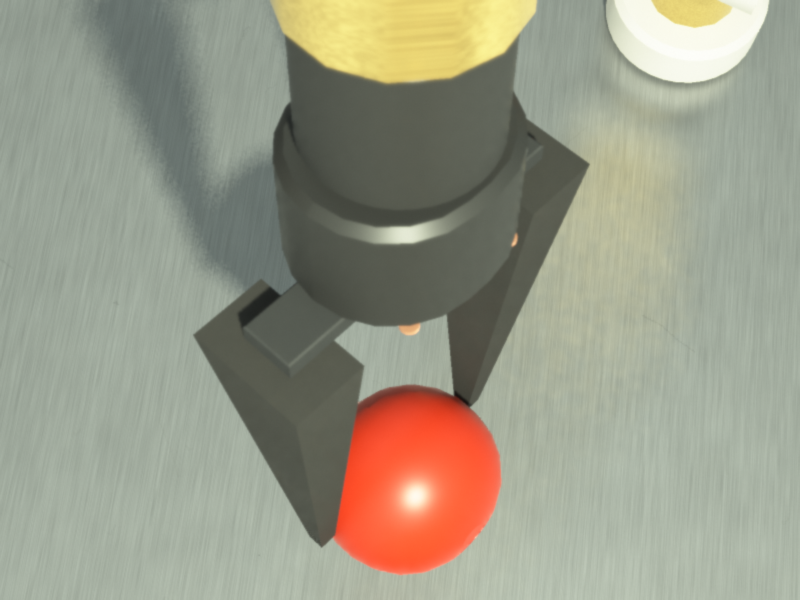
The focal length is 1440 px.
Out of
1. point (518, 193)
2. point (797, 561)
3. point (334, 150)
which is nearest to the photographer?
point (334, 150)

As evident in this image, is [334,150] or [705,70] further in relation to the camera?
[705,70]

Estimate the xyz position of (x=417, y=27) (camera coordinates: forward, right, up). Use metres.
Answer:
(0.250, 0.003, 0.047)

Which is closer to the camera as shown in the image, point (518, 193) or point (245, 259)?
point (518, 193)

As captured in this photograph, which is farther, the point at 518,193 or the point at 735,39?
the point at 735,39

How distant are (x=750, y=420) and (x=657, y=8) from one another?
0.775 ft

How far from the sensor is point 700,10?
79.5cm

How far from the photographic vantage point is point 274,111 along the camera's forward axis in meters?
0.832

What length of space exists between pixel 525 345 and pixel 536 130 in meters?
0.426

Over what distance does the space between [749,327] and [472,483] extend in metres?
0.403

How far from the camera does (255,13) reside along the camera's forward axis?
0.852 meters

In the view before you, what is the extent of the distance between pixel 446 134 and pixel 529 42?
583 millimetres

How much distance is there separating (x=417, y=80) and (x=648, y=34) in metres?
0.577

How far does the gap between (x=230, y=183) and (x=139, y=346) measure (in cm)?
10.7

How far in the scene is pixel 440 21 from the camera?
0.250 meters

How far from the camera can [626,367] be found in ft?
2.585

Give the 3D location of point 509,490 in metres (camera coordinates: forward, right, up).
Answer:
(0.766, 0.058, -0.101)

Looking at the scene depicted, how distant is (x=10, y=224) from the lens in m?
0.809

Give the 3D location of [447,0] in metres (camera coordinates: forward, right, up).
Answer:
(0.245, 0.008, 0.051)

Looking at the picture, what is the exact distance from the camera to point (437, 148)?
28.4 centimetres

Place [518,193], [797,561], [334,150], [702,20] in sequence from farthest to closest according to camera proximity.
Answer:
[702,20] > [797,561] > [518,193] > [334,150]

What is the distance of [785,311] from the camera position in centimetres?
79.9

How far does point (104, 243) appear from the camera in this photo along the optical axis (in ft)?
2.644
